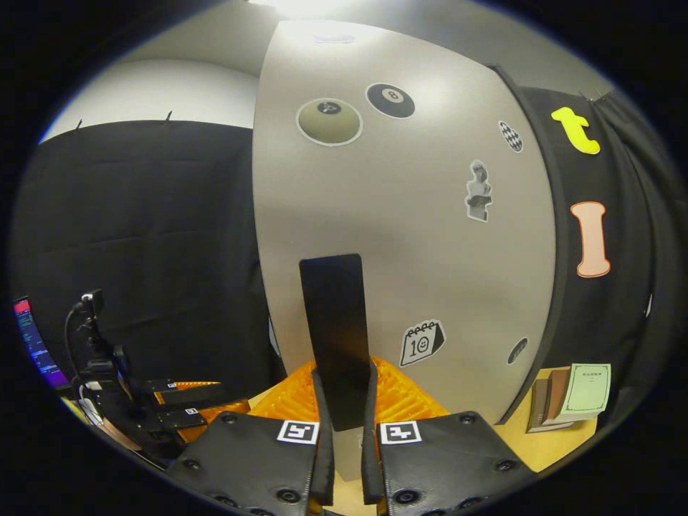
Input: What's the depth to the surface at (337, 352)?
Output: 11.5 cm.
Input: Estimate, in the real 3D scene, the distance from the surface at (382, 245) to the surface at (324, 185).
Output: 6.0 cm.
Input: Tell me by how much the surface at (189, 289) is farther from the camera than the surface at (382, 245).
Output: 46.2 cm.
Input: For my depth test, please say which of the surface at (324, 185) and the surface at (314, 428) is the farther object.
Output: The surface at (324, 185).
Input: How far does the surface at (460, 284) lie from the point of view of this shot?
Output: 17.6 cm.
Input: How far into the scene is the surface at (402, 179), counting from the camera?
Output: 15.7 cm.
